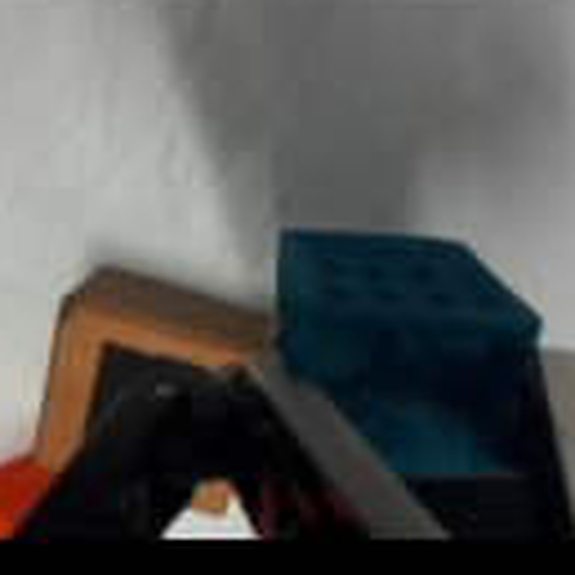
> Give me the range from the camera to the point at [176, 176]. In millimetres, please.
About 227 millimetres
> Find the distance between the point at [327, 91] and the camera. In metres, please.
About 0.213 metres
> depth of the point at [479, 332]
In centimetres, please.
About 11.1 centimetres
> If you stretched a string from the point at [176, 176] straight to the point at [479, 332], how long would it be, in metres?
About 0.155 metres
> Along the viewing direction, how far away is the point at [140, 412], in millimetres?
About 102 millimetres
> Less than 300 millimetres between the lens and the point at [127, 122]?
Yes
